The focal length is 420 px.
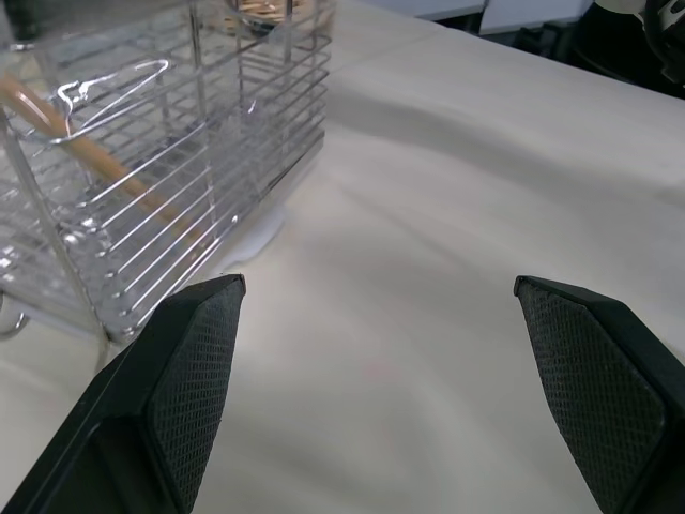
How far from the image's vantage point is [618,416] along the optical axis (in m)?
0.07

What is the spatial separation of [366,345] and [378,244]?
79 millimetres

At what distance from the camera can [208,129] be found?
0.591 ft

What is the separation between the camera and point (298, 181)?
0.29m

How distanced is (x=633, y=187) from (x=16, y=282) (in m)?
0.42

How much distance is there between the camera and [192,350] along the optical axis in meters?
0.07

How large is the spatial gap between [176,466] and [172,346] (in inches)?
0.72

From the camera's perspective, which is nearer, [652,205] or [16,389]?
[16,389]

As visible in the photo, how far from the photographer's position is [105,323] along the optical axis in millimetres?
163

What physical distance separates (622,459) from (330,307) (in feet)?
0.55

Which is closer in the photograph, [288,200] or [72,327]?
[72,327]

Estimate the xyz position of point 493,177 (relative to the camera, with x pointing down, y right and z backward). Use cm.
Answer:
(-6.5, 12.1, -33.5)

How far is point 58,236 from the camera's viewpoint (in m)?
0.13

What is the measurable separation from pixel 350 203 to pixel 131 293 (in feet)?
0.54

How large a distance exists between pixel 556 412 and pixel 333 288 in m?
0.16

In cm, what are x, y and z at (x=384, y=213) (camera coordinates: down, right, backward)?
(-3.1, 2.9, -29.0)

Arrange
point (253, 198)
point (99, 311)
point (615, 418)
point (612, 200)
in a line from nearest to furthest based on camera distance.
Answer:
point (615, 418) → point (99, 311) → point (253, 198) → point (612, 200)

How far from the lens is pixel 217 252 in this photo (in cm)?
22.4

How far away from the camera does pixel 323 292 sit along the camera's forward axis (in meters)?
0.23

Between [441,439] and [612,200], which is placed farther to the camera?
[612,200]

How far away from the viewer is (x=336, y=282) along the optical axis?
0.24 metres

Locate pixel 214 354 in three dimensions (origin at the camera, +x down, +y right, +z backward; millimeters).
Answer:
(19, -25, -81)

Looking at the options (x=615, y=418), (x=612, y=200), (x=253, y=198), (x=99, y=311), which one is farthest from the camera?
(x=612, y=200)
